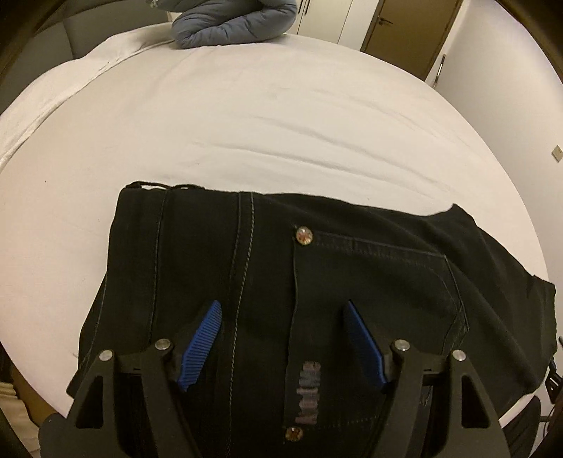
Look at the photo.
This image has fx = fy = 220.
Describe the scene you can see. A black garment with pale stitching and metal buttons is spread over a bed with a white sheet, and the gripper's two fingers with blue pads reach in over it. A grey-blue padded item is bunched up at the far edge of the bed. Behind it are a brown door and white walls.
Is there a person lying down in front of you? No, nobody is lying there.
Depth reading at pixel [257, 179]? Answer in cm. 20.4 cm
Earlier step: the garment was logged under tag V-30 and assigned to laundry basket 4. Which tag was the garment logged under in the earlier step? V-30
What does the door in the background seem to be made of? Brown wood
